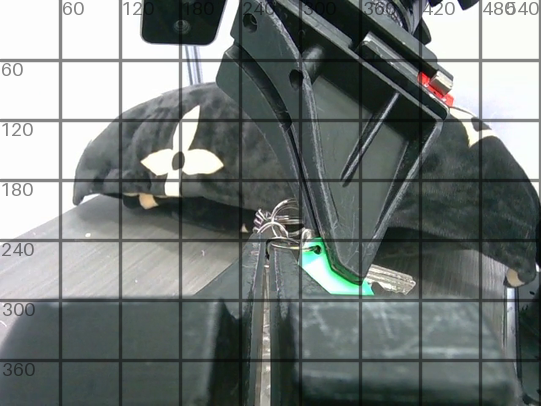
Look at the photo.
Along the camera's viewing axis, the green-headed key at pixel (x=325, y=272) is 12.1 centimetres out.
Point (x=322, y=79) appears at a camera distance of 14.4 centimetres.
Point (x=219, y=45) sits 77.7 centimetres from the camera.
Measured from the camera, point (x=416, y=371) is 3.0 centimetres away.
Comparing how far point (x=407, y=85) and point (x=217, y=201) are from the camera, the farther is point (x=217, y=201).
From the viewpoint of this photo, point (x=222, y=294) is 8.0 centimetres away.
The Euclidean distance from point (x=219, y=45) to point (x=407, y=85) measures 73.7 centimetres.
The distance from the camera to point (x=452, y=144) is 35.1 centimetres.
